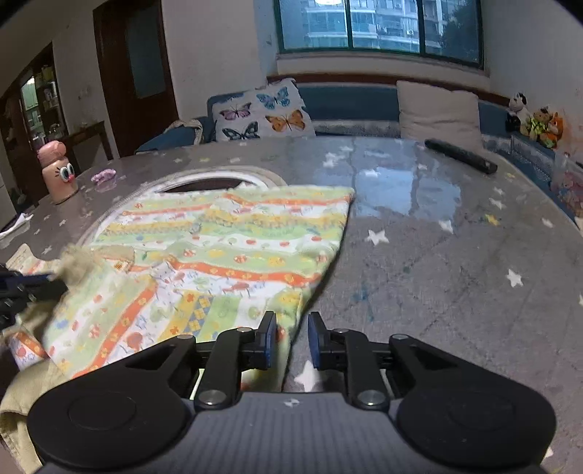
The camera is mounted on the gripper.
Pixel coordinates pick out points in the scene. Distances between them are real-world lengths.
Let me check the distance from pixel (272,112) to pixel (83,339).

166.5cm

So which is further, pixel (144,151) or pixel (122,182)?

pixel (144,151)

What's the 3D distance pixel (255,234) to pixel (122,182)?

41.2cm

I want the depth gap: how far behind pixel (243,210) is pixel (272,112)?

121.2cm

